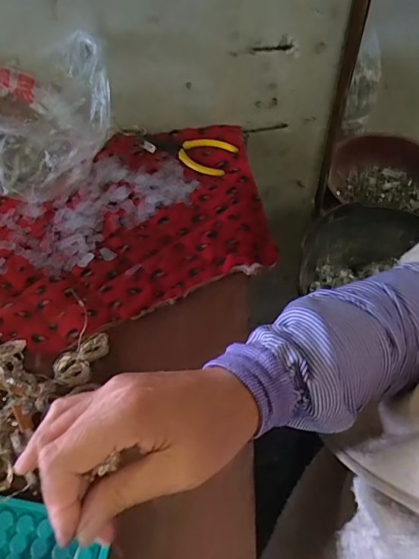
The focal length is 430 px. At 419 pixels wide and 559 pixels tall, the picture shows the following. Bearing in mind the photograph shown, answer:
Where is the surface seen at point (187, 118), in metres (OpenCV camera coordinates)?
(-0.027, -0.193, 0.516)

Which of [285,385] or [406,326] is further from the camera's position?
[406,326]

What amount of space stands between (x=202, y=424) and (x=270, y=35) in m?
0.389

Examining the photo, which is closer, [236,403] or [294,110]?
[236,403]

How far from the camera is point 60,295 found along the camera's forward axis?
407mm

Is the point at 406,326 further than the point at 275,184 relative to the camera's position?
No

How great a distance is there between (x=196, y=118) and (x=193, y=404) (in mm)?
383

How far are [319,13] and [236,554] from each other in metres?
0.484

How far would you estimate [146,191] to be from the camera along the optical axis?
1.555ft

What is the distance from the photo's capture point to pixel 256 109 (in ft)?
1.670

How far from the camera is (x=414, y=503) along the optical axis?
250 mm

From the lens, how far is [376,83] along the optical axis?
1654mm

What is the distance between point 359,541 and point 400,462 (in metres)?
0.069

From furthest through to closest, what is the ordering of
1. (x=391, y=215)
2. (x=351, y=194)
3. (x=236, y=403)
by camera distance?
(x=351, y=194), (x=391, y=215), (x=236, y=403)

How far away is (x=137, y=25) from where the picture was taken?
431 millimetres

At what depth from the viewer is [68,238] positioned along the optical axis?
17.51 inches

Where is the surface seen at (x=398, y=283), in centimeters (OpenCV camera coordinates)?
(14.9, 0.3, 33.9)

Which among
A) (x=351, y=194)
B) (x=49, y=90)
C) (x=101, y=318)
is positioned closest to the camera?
(x=101, y=318)

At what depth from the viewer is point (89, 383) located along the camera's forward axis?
0.356 m

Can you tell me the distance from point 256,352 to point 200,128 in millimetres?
337

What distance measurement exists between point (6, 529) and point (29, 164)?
36.2cm

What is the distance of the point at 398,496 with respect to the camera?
263 millimetres

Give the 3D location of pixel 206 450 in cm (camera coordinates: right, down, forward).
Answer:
(-0.1, 9.4, 23.6)
